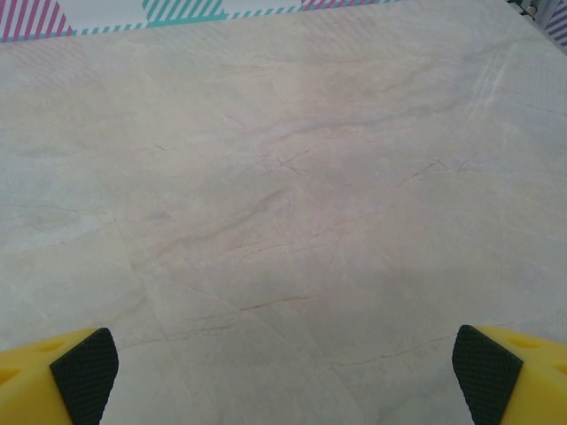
For the spot at <17, 199> and the spot at <112, 286>, whose distance to the camera is larger? -> That would be the spot at <17, 199>.
For the spot at <411, 364> and the spot at <120, 165>, whose distance to the camera is larger? -> That would be the spot at <120, 165>.
In this picture, how far from the camera is the spot at <144, 282> (m)? -> Roughly 0.181 m.
How far from the camera would you say the spot at <392, 230> is (m)? -> Its depth is about 0.190 m.
the camera and the spot at <15, 276> less than 0.093 m apart? (yes/no) -> No
Q: distance between the spot at <144, 282> and the spot at <112, 286> (m)? -> That's roughly 0.017 m.
